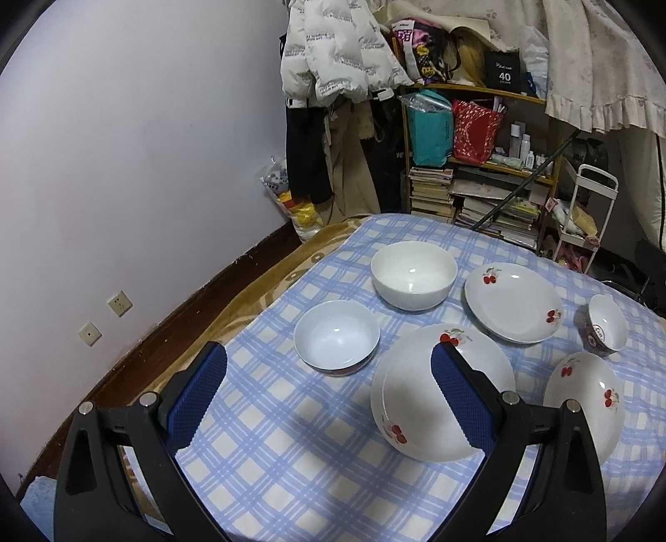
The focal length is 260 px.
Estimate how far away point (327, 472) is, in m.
0.228
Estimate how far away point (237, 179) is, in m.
1.072
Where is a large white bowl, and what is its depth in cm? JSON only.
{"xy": [413, 280], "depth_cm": 42.8}
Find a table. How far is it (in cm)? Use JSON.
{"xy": [291, 459], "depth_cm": 24.3}
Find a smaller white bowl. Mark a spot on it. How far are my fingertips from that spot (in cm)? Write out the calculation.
Where the fingertips would meet: pixel (329, 338), depth ≈ 13.1 cm
Smaller white bowl: pixel (336, 336), depth ≈ 37.3 cm
Forward = object depth - fingertip depth = 37.3 - 13.1 = 24.2 cm
Right of the fingertips ≈ 1.0 cm
Down from the fingertips ≈ 6.1 cm
Distance = sqrt(forward^2 + right^2 + down^2) = sqrt(24.2^2 + 1.0^2 + 6.1^2) = 25.0 cm
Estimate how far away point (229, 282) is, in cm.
120.5
